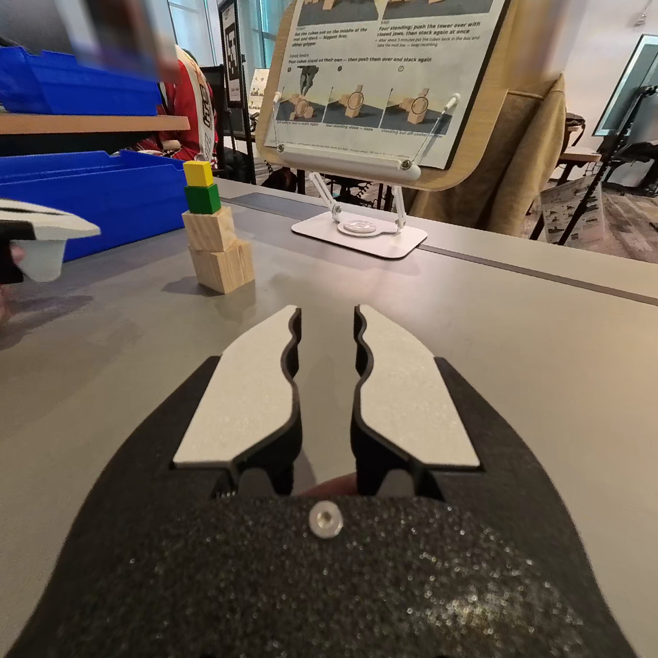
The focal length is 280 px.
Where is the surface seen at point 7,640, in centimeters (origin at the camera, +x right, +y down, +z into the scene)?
(-13.5, 13.1, 11.6)

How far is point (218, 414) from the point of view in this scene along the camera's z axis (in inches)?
2.85

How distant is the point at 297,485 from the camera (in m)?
0.169

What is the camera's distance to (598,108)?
3.827m

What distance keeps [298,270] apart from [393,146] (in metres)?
0.201

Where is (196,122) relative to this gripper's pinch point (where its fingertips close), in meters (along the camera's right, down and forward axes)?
(-0.540, -0.831, 0.983)

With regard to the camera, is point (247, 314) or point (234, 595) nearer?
point (234, 595)

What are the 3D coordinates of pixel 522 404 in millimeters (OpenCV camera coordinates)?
(156, 61, 222)

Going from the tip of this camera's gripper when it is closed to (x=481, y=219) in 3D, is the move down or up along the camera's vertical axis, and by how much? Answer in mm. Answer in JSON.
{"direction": "up", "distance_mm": 571}

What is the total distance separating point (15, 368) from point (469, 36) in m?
0.564

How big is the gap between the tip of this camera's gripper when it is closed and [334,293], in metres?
0.209

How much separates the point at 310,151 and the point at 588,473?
44.1 centimetres

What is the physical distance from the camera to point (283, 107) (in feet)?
1.375

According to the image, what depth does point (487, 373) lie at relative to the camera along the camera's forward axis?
0.249 m

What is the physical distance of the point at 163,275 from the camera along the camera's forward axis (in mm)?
366

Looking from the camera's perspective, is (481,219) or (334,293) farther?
(481,219)

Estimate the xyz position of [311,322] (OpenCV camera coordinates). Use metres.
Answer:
(-0.019, -0.007, 0.298)

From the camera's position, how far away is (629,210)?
366.6 centimetres

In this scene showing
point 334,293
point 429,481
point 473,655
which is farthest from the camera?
point 334,293

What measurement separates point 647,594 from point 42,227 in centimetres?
45.8

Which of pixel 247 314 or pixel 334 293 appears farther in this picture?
pixel 334 293

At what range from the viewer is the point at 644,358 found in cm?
27.3

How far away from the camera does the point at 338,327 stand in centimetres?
29.4

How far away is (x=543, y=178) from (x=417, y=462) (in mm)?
1640

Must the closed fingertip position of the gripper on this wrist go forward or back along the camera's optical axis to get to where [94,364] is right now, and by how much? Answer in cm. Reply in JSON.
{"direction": "forward", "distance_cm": 9.5}

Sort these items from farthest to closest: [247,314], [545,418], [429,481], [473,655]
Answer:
1. [247,314]
2. [545,418]
3. [429,481]
4. [473,655]

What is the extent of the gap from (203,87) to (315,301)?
131.6 cm
